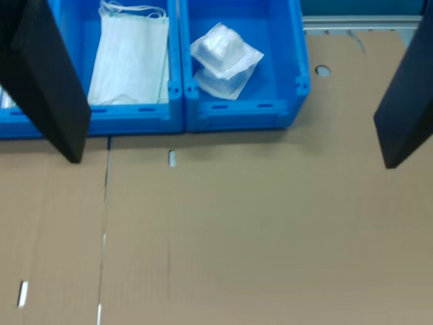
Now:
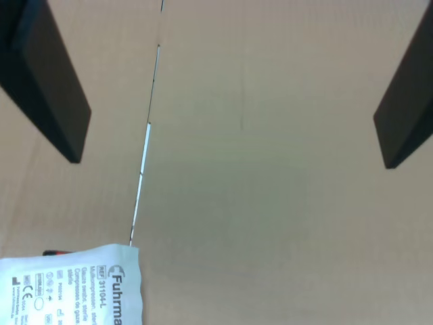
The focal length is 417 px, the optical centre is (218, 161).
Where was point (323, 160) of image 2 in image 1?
[228, 314]
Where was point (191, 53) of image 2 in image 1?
[128, 236]
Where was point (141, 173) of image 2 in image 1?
out of view
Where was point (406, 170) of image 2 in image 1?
[289, 311]
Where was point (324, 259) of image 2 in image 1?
out of view
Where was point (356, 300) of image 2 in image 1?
out of view
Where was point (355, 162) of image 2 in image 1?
[251, 311]
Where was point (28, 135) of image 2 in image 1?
out of view
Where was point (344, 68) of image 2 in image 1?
[242, 228]
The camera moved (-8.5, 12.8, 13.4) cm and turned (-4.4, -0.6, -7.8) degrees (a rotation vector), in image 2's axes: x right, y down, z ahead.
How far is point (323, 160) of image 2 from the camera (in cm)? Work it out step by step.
Match in image 1: (228, 314)
Lens distortion: small
Corrected for the turn = (228, 314) rotated by (4.4, 0.6, 7.8) degrees = (214, 279)
Parallax in y = 279 - 160 = 119 px
Pixels from centre = 279 - 161 = 118 px
Depth = (focal length * move down - pixels from centre * move ahead) / parallax = (417 * 12.8 - 118 * 13.4) / 119 = (5337.6 - 1581.2) / 119 = 3756.4 / 119 = 31.6 cm
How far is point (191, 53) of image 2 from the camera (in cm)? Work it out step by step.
Match in image 1: (128, 236)
Lens distortion: small
Corrected for the turn = (128, 236) rotated by (4.4, 0.6, 7.8) degrees = (126, 191)
Parallax in y = 191 - 53 = 138 px
Pixels from centre = 191 - 161 = 30 px
Depth = (focal length * move down - pixels from centre * move ahead) / parallax = (417 * 12.8 - 30 * 13.4) / 138 = (5337.6 - 402) / 138 = 4935.6 / 138 = 35.8 cm
